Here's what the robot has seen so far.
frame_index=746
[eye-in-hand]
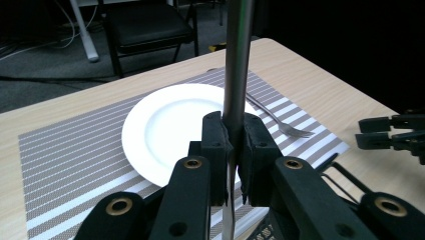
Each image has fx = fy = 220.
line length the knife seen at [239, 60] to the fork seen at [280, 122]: 33.8 centimeters.
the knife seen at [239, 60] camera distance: 7.8 centimeters.
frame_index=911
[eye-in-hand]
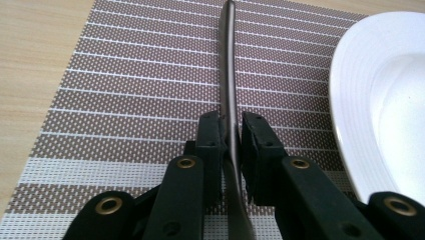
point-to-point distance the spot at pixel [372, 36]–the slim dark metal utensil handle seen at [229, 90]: 9.9 centimeters.
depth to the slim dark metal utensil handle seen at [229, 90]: 10.6 centimeters.
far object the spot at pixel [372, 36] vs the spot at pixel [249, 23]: The spot at pixel [249, 23].
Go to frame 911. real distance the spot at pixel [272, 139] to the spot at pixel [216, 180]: 2.5 centimeters.
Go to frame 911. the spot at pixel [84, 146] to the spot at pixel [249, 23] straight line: 14.1 centimeters.
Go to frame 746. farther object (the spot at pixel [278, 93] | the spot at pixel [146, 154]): The spot at pixel [278, 93].
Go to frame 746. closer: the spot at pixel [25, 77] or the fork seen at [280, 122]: The fork seen at [280, 122].
